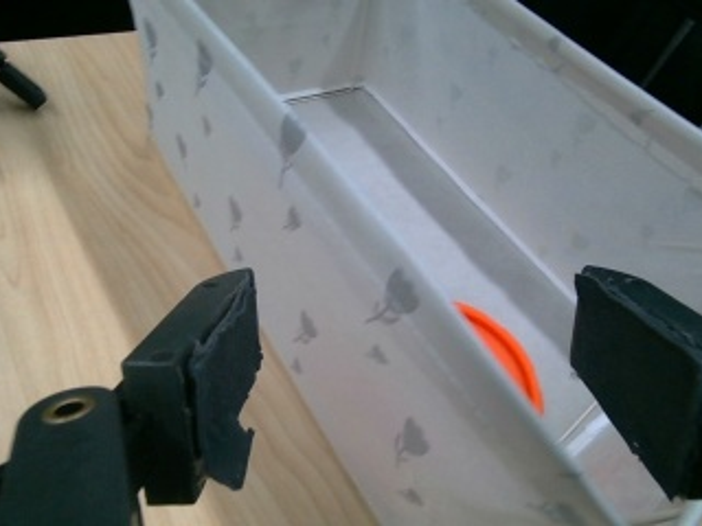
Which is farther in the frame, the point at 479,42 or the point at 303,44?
the point at 303,44

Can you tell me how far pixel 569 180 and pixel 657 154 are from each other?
0.079 meters

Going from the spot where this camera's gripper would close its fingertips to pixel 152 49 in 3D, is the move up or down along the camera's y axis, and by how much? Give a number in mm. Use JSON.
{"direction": "up", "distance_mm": 163}

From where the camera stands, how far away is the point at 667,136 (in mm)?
337

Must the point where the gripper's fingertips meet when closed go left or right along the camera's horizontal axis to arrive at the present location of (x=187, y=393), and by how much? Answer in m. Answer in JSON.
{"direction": "left", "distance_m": 0.038}

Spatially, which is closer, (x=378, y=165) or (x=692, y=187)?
(x=692, y=187)

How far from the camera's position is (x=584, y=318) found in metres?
0.093

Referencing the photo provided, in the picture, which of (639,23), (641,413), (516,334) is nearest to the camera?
(641,413)

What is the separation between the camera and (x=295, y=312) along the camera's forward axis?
0.964 ft

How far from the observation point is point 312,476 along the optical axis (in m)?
0.316

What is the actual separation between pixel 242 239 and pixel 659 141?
31.5cm

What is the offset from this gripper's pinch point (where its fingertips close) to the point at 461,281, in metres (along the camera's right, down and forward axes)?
(0.088, 0.011, 0.325)

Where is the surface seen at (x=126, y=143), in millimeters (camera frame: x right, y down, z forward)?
(-212, -113, 460)

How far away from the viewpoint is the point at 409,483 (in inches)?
9.65

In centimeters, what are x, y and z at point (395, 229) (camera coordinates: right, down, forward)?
(4.4, -3.3, 46.1)

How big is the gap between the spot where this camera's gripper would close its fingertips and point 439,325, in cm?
7.3

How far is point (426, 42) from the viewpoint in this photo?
0.496m

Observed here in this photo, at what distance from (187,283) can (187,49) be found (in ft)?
0.573

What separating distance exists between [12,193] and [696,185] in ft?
1.755

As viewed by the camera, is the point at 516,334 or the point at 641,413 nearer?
the point at 641,413

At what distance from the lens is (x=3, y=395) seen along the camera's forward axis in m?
0.310

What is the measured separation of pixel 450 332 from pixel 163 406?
126mm

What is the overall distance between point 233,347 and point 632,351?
0.068 metres

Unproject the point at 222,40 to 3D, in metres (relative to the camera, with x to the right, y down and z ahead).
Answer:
(-0.067, -0.116, 0.251)

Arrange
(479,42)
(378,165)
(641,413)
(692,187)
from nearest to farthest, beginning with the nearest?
(641,413) < (692,187) < (479,42) < (378,165)

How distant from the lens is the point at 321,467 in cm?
32.0

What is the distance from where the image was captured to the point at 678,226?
354 millimetres
